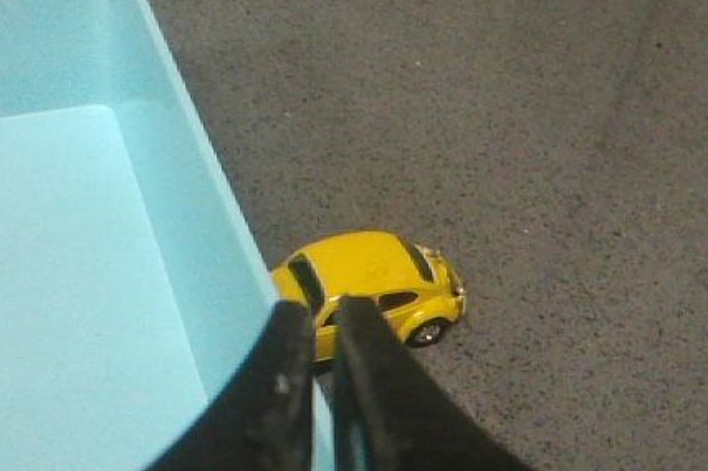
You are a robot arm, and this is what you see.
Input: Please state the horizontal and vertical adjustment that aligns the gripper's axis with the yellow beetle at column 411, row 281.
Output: right by 0.040 metres, then down by 0.090 metres
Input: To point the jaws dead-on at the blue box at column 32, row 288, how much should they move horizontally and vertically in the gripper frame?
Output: left by 0.122 metres, then down by 0.102 metres
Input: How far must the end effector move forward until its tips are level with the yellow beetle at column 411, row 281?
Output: 0.198 metres
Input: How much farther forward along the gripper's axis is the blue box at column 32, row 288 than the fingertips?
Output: 0.217 metres
